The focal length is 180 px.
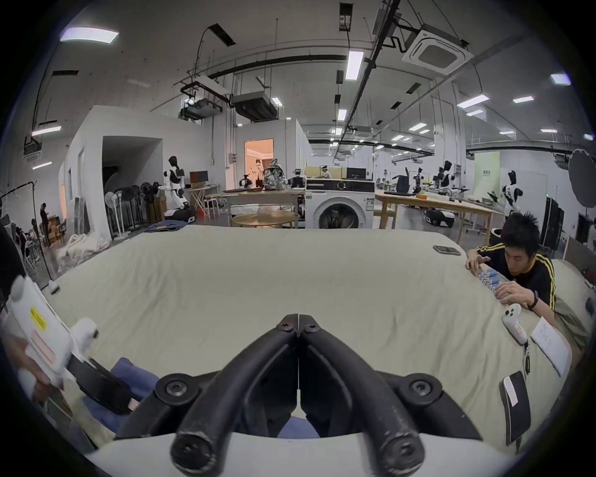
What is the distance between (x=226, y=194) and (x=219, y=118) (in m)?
5.588

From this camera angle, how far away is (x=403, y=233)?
92.2cm

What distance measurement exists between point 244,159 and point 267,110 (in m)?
2.084

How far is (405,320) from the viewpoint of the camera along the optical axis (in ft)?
1.071

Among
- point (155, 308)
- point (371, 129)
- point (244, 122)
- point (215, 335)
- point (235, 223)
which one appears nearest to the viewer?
point (215, 335)

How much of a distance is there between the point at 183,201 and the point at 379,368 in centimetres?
426.0

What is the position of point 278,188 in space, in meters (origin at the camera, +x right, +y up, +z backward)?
(-0.190, 0.496, -1.692)

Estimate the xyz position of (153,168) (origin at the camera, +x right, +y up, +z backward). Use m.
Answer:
(-4.176, 2.032, -3.731)

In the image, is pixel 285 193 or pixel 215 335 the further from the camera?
pixel 285 193

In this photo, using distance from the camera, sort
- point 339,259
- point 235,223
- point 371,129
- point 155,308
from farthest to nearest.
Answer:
point 371,129, point 235,223, point 339,259, point 155,308

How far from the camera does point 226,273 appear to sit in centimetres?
53.7

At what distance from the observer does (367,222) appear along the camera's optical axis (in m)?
1.456

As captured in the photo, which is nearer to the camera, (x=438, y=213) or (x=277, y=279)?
(x=277, y=279)

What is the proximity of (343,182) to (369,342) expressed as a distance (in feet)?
4.233

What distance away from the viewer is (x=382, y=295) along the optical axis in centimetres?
42.1

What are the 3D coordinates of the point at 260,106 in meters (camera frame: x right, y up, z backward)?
(-1.169, 4.107, -4.430)

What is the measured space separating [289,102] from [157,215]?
277.09 inches

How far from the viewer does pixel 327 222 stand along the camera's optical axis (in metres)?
1.541

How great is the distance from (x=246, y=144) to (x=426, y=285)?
7088 millimetres

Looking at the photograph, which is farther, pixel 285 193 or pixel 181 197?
pixel 181 197

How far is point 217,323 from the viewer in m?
0.334

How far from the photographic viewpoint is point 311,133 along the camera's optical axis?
7.288 meters

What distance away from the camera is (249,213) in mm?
2120
